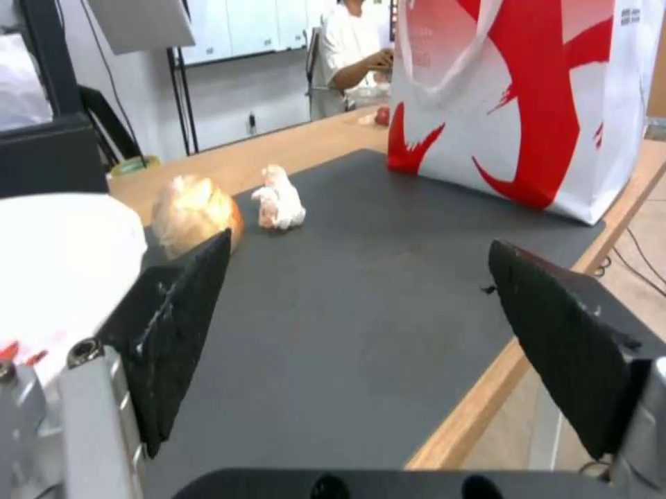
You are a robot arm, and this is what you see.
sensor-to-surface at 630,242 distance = 76in
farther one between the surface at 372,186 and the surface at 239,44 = the surface at 239,44
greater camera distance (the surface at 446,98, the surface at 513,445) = the surface at 513,445
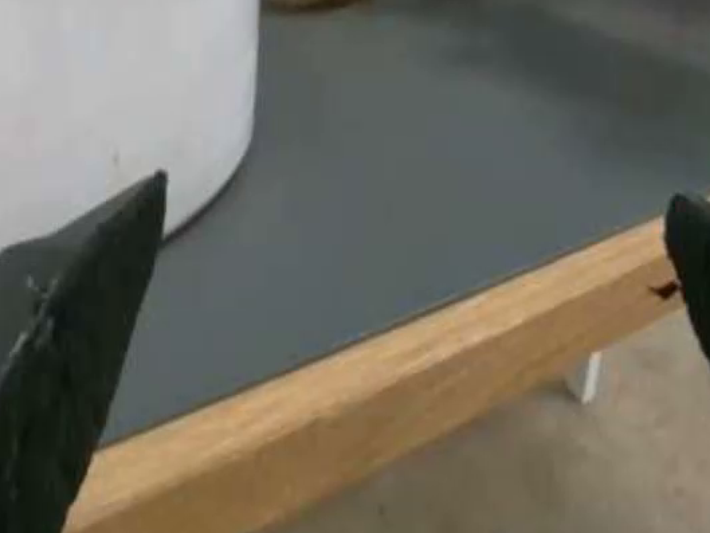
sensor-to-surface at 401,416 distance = 7in
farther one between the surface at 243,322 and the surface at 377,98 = the surface at 377,98
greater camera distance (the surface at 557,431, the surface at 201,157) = the surface at 557,431
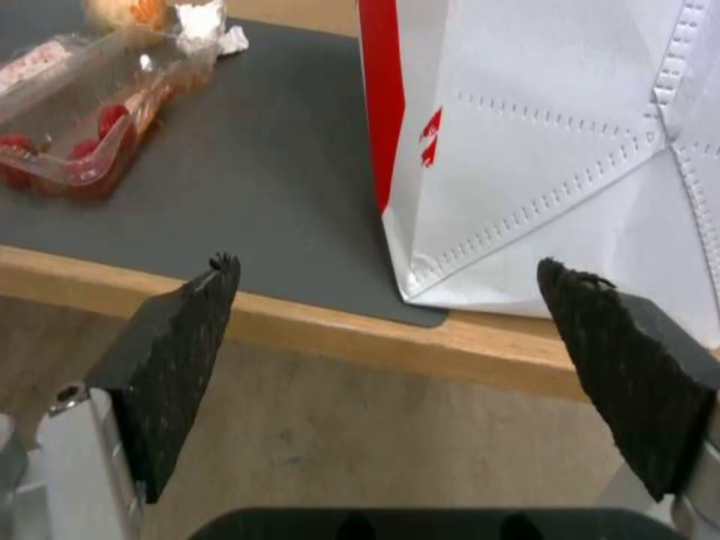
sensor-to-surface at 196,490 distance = 33in
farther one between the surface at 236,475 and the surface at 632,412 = the surface at 236,475
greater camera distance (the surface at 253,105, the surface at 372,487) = the surface at 372,487
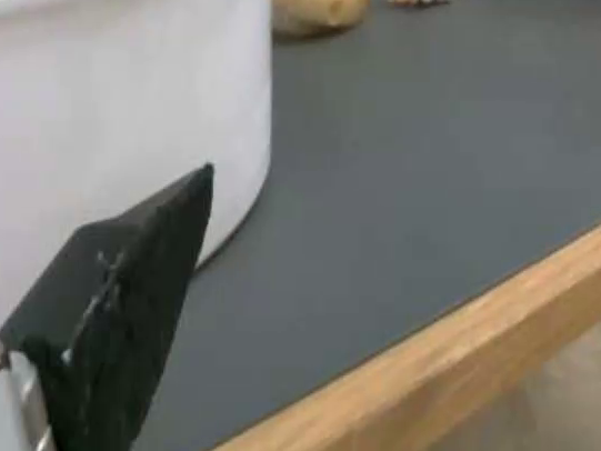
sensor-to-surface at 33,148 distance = 6in
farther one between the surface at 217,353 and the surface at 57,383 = the surface at 217,353
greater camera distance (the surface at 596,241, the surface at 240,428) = the surface at 596,241
